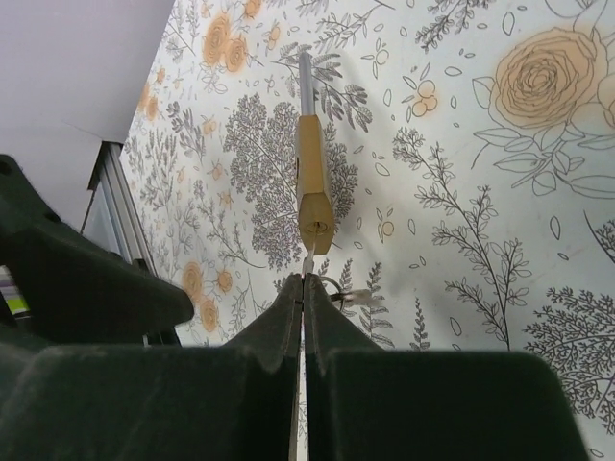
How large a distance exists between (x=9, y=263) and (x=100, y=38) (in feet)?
1.27

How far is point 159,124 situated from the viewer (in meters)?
0.42

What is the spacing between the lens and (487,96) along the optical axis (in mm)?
165

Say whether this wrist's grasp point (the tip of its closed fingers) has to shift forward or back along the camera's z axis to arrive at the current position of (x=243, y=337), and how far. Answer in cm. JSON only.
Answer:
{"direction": "back", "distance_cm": 6.4}

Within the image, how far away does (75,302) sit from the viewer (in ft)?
0.53

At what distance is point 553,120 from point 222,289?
0.25 m

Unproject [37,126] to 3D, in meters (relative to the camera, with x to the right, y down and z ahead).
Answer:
(-0.348, -0.140, 0.481)

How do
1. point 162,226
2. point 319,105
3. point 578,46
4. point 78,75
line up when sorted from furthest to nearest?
point 78,75
point 162,226
point 319,105
point 578,46

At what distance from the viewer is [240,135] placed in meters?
0.30

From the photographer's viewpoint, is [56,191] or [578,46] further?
[56,191]

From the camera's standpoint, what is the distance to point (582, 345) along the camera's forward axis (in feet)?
0.45

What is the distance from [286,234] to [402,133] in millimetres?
103

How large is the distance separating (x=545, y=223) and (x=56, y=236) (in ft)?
0.66

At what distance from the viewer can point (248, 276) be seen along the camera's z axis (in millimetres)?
287

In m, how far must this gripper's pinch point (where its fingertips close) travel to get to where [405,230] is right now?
0.07

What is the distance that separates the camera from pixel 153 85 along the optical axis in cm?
43.7

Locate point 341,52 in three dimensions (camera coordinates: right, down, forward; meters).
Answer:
(0.020, -0.111, 0.228)

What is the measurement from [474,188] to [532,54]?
58 mm

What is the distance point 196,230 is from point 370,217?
0.642 feet

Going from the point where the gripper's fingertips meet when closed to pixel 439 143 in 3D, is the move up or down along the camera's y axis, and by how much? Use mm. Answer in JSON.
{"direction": "up", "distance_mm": 63}

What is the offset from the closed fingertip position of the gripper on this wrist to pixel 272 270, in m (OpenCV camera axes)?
(-0.024, 0.006, 0.117)

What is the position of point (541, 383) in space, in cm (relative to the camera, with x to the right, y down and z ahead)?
(2.0, 1.3, 3.2)

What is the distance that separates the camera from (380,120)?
20.5cm

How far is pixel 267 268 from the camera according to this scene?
27.1 cm

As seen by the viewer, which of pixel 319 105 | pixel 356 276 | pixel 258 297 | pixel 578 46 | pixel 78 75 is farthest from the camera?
pixel 78 75

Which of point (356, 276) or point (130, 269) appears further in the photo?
point (356, 276)
